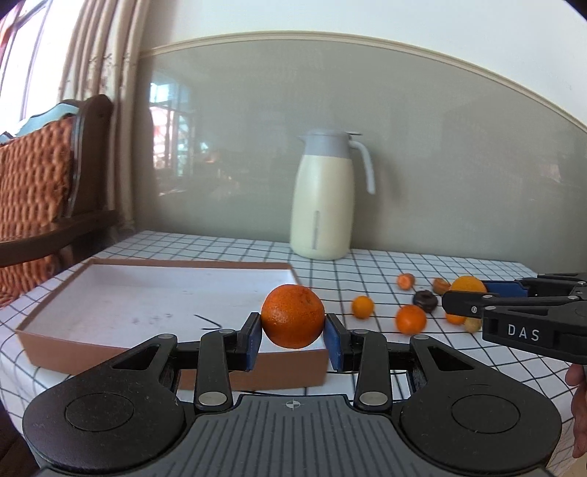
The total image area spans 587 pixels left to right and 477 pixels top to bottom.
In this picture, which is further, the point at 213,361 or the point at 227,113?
the point at 227,113

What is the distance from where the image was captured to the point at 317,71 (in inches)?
23.02

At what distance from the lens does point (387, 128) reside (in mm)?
614

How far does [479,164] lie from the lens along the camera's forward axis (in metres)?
0.611

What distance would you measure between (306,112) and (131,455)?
2.320ft

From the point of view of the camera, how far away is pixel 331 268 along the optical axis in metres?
0.543

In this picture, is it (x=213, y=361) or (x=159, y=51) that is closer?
(x=213, y=361)

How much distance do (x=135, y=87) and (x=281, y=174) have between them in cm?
54.5

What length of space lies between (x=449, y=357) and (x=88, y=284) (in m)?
0.455

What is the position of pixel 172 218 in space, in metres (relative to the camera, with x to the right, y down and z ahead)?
(-0.344, -0.100, 0.728)

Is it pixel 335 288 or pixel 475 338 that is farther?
pixel 335 288

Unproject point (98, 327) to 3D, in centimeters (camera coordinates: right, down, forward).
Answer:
(-24.6, 9.3, 27.2)

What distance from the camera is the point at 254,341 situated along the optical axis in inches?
4.57

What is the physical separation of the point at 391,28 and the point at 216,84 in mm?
512

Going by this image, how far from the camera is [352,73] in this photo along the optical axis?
1.899ft

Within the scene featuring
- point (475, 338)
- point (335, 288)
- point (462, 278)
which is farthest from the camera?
point (335, 288)

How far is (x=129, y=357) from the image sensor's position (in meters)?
0.075

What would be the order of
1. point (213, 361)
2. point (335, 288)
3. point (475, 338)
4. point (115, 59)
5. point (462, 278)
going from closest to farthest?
point (213, 361) < point (462, 278) < point (475, 338) < point (335, 288) < point (115, 59)

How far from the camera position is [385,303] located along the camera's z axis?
0.410 m

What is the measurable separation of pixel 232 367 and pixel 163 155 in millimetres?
745

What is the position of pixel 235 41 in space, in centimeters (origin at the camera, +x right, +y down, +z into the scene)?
(-15.7, -57.5, 56.8)

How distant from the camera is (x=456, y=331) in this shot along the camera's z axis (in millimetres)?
330

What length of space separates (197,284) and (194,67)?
0.609 meters
